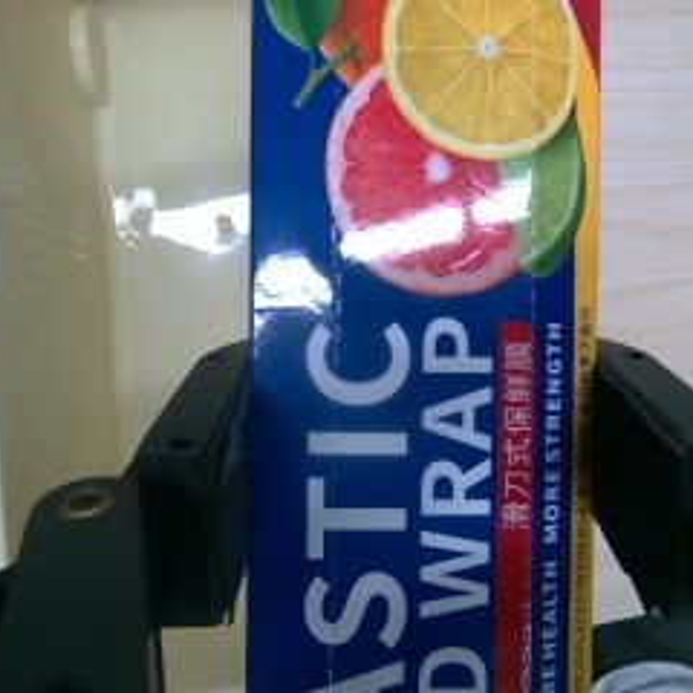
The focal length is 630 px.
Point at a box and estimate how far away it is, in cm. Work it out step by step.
Pixel: (428, 99)
Edge pixels: (253, 345), (594, 347)
Span in the image = √((594 - 253)² + (347 - 345)²) = 341 px
Actual span ≈ 4.9 cm
Distance = focal length × actual span / span in the image = 630 × 4.9 / 341 = 9.1 cm
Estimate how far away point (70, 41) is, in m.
0.326
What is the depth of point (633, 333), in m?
0.420
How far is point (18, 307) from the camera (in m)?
0.240
